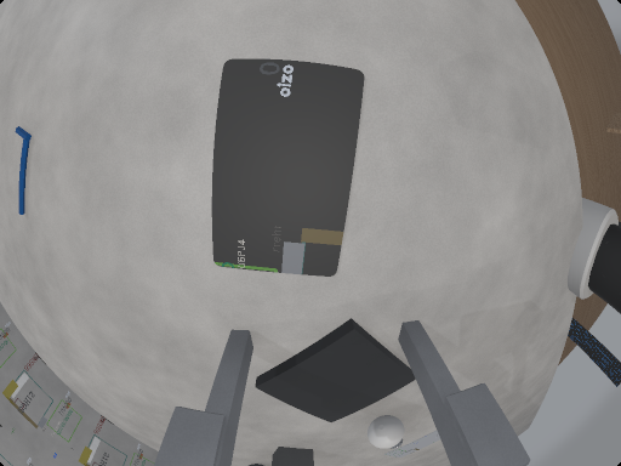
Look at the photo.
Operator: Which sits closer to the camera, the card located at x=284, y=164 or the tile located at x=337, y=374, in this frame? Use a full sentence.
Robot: Between the card located at x=284, y=164 and the tile located at x=337, y=374, the lens is nearest to the card.
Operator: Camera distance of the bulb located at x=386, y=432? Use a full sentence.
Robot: The picture puts the bulb located at x=386, y=432 at a depth of 13.0 centimeters.
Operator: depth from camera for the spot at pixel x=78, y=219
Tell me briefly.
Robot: The spot at pixel x=78, y=219 sits 8.8 centimeters from the camera.
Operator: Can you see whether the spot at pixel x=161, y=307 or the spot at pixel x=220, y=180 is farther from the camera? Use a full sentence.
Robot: For the spot at pixel x=161, y=307 versus the spot at pixel x=220, y=180, the deeper object is the spot at pixel x=161, y=307.
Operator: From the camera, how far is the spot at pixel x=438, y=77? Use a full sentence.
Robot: From the look of it, the spot at pixel x=438, y=77 is 7.6 centimeters from the camera.
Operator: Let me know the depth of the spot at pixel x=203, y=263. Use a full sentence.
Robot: Measured from the camera, the spot at pixel x=203, y=263 is 9.9 centimeters away.
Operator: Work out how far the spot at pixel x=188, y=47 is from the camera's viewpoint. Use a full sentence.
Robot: The distance between the lens and the spot at pixel x=188, y=47 is 6.8 centimeters.
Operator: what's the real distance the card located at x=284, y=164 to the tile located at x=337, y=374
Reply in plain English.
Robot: Straight-line distance, the card located at x=284, y=164 to the tile located at x=337, y=374: 11.1 centimeters.
